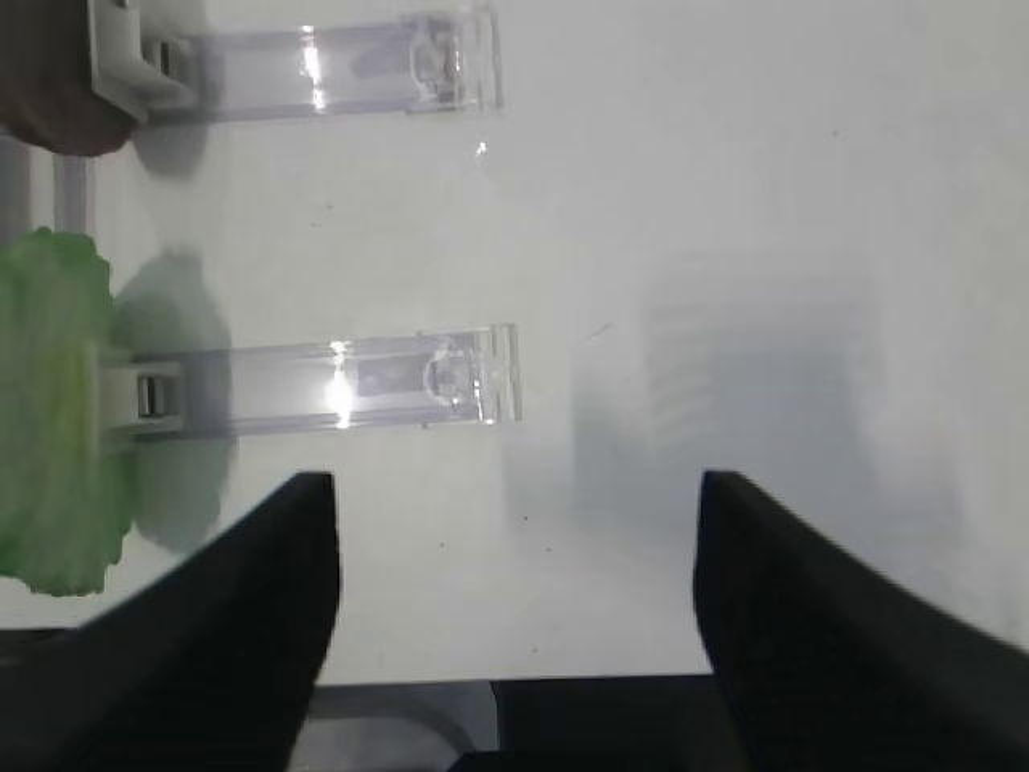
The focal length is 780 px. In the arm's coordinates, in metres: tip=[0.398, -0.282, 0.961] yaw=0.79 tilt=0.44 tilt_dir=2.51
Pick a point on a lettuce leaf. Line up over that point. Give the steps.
Lettuce leaf: pixel (57, 404)
Where the gripper would land: (544, 452)
Error right in the image ≈ -0.151 m
Error up in the image ≈ 0.017 m
Image right, in the arm's axes = (cos(yaw), sin(yaw)) = (cos(0.79), sin(0.79)) = (0.704, 0.710)
Image up, in the arm's axes = (-sin(yaw), cos(yaw)) = (-0.710, 0.704)
Move = error right × image right + error up × image up = -0.151 × (0.704, 0.710) + 0.017 × (-0.710, 0.704) = (-0.118, -0.095) m
Goal = tip + move = (0.398, -0.282) + (-0.118, -0.095) = (0.280, -0.377) m
Length of the move = √((-0.118)² + (-0.095)²) = 0.151 m
Lined up before moving (within 0.02 m)? 0.151 ≥ 0.02, so no
